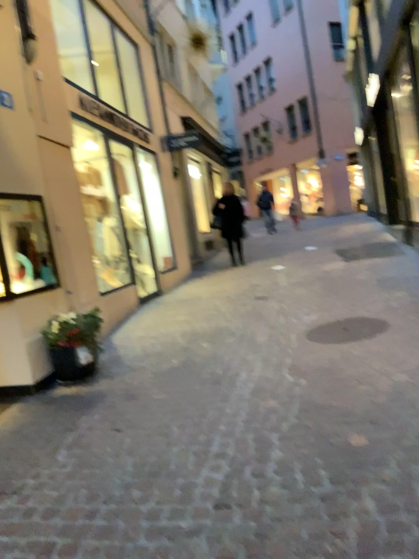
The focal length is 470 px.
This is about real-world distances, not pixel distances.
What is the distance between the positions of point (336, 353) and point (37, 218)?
297 cm

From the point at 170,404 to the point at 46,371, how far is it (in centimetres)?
138

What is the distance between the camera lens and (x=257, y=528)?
1.90m

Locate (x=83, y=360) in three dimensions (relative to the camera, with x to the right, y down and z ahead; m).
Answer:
(-1.08, 0.75, 4.03)

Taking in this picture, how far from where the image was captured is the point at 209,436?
273 centimetres

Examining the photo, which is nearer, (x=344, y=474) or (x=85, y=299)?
(x=344, y=474)

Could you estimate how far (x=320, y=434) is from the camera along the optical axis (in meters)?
2.50

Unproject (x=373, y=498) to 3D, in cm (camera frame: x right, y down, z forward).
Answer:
(68, 92, 192)

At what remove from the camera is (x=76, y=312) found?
437cm

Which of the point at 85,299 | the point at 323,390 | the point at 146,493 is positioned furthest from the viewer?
the point at 85,299

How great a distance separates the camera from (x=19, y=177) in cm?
427

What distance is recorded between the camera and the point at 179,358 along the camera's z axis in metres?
4.28

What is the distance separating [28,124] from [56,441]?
9.52ft

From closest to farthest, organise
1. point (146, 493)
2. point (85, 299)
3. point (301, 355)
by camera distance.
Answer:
point (146, 493) → point (301, 355) → point (85, 299)

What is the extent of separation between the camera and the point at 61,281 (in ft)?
15.2

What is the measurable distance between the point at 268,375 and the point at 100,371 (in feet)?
5.21

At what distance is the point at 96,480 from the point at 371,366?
193cm

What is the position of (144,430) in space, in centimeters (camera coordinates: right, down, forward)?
(-41, 99, 295)

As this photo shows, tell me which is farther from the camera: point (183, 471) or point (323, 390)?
point (323, 390)

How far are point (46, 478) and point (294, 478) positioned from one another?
4.49ft

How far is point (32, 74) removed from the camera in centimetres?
447

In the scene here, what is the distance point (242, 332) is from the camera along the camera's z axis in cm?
478
